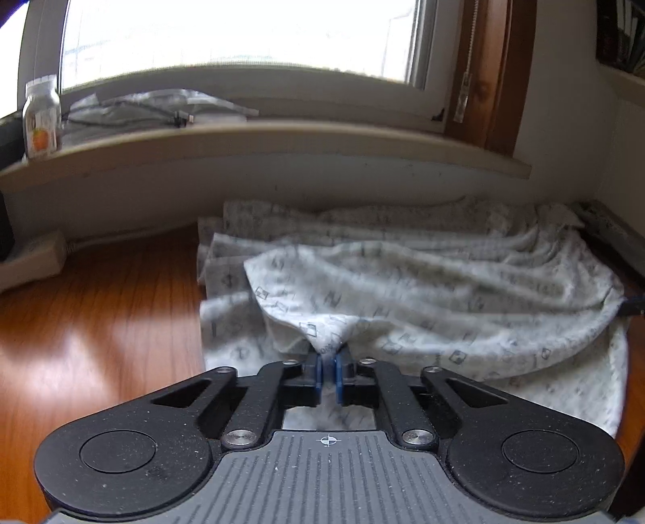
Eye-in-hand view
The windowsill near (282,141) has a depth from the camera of 280 mm.
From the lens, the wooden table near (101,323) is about 181 mm away.
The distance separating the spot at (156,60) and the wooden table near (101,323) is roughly 347 mm.
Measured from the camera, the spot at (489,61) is 344 mm away.
